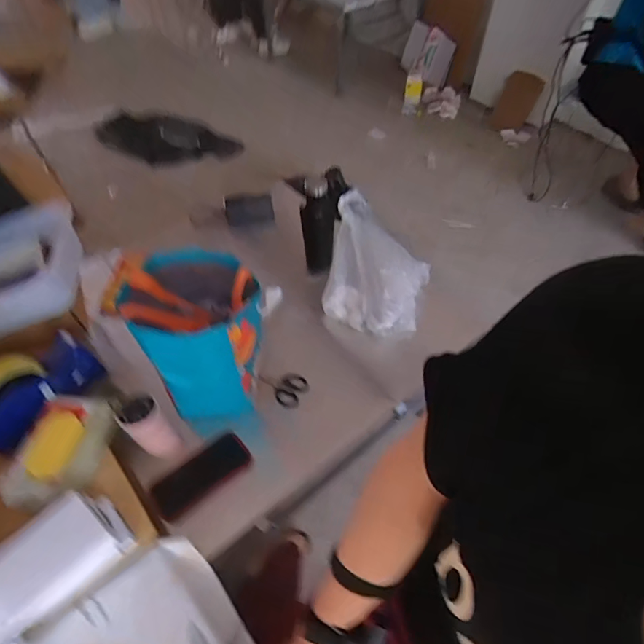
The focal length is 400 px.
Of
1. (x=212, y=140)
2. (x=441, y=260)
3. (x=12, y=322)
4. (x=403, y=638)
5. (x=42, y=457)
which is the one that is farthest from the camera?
(x=212, y=140)

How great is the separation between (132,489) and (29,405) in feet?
0.71

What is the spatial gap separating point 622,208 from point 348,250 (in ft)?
5.85

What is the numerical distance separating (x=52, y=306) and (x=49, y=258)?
90 millimetres

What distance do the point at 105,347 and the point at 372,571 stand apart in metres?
0.84

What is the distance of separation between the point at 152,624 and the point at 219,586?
9.4cm

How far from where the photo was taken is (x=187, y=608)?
53.4cm

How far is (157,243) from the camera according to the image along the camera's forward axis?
80.51 inches

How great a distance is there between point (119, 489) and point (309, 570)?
0.57 meters

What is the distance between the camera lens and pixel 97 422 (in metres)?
0.67

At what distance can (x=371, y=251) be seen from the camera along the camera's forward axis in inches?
35.36

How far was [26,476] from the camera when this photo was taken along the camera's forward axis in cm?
61.2

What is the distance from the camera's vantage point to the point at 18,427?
0.66 m

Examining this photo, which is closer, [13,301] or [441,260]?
[13,301]

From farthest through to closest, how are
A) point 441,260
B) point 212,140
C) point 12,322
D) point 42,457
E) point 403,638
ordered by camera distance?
point 212,140 > point 441,260 > point 12,322 > point 42,457 > point 403,638

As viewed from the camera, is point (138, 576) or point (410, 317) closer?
point (138, 576)

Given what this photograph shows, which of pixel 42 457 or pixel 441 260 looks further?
pixel 441 260

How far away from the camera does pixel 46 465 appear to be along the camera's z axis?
2.042ft

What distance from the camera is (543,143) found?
2.27 m

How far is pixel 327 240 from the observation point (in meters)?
1.01

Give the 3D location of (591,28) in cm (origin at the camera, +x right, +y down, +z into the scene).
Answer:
(120.4, -129.3, 185.6)

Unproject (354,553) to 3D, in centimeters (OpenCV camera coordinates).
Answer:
(3.5, 24.7, 40.9)

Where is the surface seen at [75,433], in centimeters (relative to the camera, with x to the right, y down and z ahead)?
(-39.2, 18.1, 65.6)
